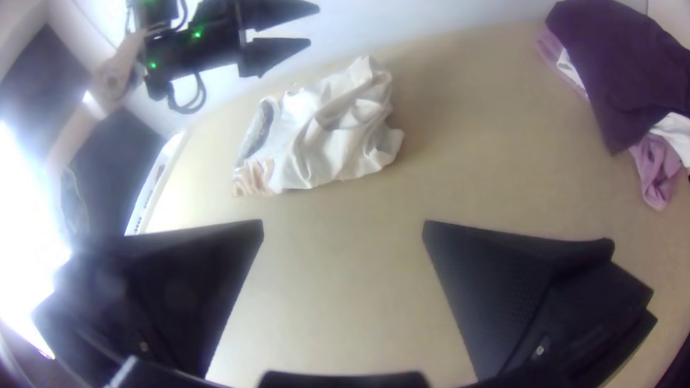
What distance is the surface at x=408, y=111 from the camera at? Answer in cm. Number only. 35.3
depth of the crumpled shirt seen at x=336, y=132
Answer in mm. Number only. 309
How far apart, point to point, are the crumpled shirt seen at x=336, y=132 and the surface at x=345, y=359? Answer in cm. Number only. 26.6
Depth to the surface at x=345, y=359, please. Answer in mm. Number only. 236
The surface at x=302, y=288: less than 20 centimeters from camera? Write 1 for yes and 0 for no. 0
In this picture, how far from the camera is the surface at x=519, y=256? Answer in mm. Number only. 52
